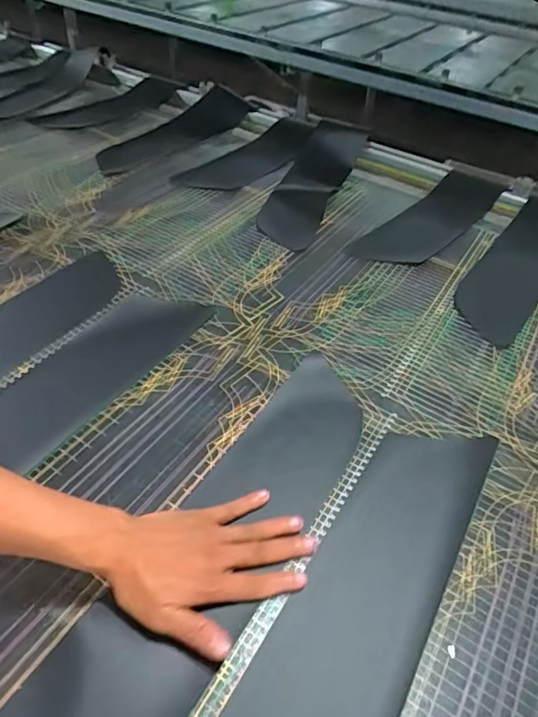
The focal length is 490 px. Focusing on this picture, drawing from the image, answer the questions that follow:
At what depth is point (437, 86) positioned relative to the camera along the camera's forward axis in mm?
1778

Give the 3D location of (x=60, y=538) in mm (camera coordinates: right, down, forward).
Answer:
(-158, 136, 369)

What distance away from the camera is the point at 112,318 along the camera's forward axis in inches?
26.27

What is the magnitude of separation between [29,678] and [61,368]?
338mm

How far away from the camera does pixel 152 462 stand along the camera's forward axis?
51.6 centimetres

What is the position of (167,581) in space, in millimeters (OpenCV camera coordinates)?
(-83, 182, 398)

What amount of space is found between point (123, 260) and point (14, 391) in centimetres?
28.7

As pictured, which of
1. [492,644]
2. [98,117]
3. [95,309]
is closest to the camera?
[492,644]

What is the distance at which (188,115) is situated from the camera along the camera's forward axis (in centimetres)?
126.1

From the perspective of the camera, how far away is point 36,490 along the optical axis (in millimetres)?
375

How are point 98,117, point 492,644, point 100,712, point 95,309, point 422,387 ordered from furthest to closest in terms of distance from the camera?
point 98,117
point 95,309
point 422,387
point 492,644
point 100,712

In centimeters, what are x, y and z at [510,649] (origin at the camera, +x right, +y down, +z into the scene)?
(20.5, 24.7, 41.3)

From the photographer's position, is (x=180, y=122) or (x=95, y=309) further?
(x=180, y=122)

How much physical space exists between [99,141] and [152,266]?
53.1 centimetres

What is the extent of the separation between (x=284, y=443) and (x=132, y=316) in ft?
0.944

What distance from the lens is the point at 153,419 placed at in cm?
55.6

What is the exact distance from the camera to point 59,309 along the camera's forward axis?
0.682 m

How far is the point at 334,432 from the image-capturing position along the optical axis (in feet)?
1.831

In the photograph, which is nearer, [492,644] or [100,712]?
[100,712]

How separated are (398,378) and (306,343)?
13.0cm

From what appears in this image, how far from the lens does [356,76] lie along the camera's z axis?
1.948 meters

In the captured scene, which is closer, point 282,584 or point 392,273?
point 282,584

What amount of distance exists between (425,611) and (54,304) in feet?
1.954
